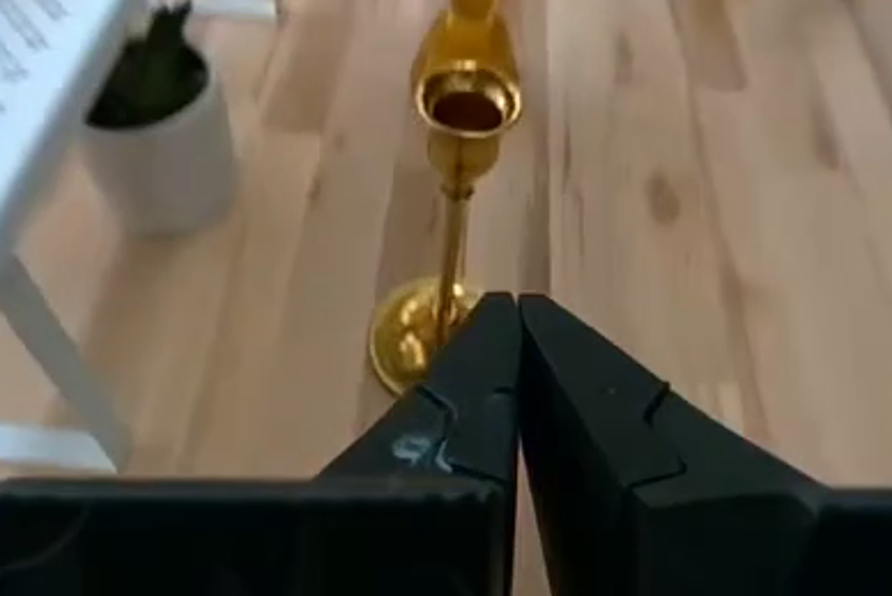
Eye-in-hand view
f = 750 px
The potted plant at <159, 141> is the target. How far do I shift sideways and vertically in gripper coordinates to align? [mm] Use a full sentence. In the tool frame, pointing the fingers straight at the potted plant at <159, 141> calls for a shift of 148mm left and 31mm down.
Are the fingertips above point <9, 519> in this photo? Yes.
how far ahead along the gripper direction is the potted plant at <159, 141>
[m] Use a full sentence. Projected onto the approach axis, the distance from the fingertips to the potted plant at <159, 141> comes to 0.239m.
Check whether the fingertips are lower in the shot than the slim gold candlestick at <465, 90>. Yes.
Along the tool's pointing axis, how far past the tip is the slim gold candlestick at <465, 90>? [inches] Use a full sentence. The approach depth from the fingertips to the slim gold candlestick at <465, 90> is about 6.0in.
